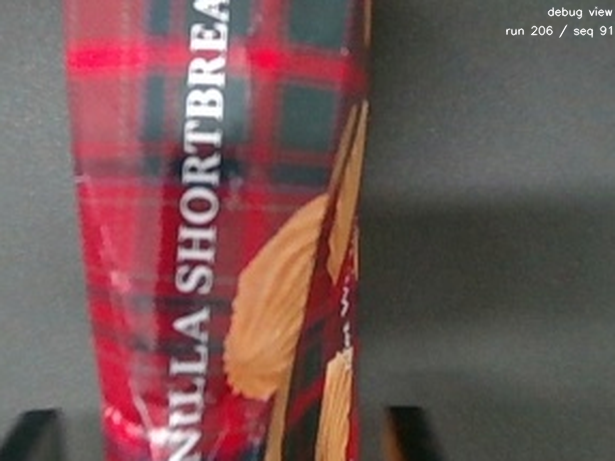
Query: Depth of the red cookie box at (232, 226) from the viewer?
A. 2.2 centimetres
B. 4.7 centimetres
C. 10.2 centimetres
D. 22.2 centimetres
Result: C
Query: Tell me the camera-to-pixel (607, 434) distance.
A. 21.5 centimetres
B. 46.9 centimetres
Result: A
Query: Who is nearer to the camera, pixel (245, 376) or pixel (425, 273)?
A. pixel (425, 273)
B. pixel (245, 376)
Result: B
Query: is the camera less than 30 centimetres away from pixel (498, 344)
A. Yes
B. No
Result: A
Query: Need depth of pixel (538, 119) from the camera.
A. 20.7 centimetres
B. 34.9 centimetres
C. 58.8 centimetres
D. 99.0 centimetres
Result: A
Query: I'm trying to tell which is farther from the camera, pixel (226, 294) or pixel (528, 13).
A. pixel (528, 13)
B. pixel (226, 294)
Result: A
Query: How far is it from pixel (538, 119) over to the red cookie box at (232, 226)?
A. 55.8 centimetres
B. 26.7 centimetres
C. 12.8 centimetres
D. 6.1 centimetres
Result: C
